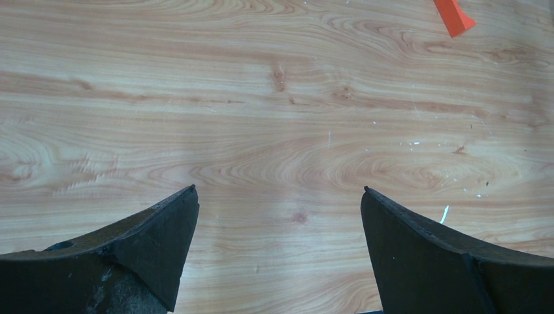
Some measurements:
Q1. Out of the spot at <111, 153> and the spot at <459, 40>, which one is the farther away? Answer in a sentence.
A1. My answer is the spot at <459, 40>.

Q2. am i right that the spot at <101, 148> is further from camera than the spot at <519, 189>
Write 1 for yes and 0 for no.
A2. 0

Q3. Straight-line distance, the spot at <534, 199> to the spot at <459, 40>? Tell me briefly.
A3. approx 27.2 centimetres

